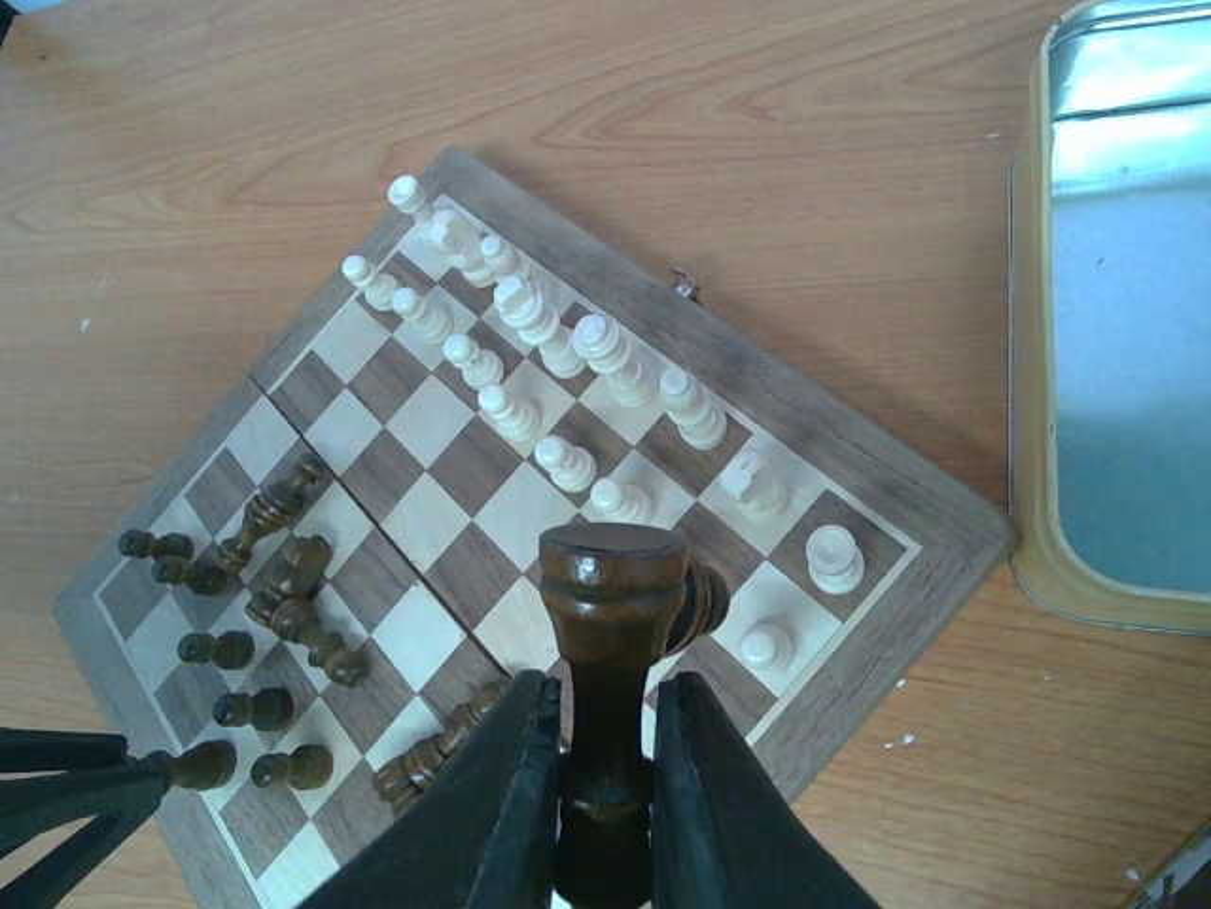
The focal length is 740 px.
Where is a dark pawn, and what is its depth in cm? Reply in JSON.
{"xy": [267, 709], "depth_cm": 27.0}
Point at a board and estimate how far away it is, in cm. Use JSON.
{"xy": [430, 510], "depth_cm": 28.5}
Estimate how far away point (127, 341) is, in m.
0.421
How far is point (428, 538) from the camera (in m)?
0.282
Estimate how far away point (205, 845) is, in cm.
27.5
